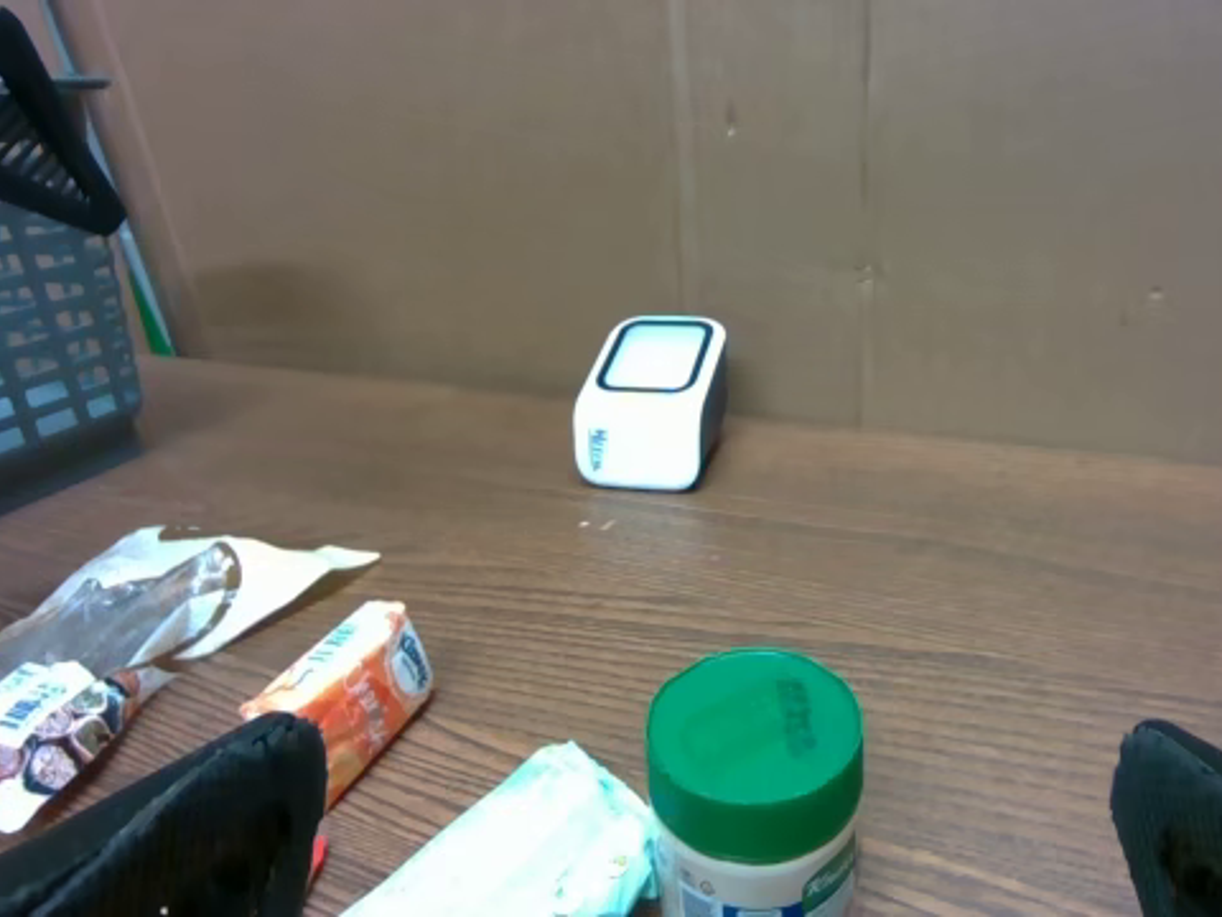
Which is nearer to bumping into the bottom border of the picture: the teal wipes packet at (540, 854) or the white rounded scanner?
the teal wipes packet
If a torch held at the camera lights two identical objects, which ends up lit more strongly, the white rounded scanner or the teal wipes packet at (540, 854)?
the teal wipes packet
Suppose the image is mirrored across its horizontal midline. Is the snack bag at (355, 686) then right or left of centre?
left
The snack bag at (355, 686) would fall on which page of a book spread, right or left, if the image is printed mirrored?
right
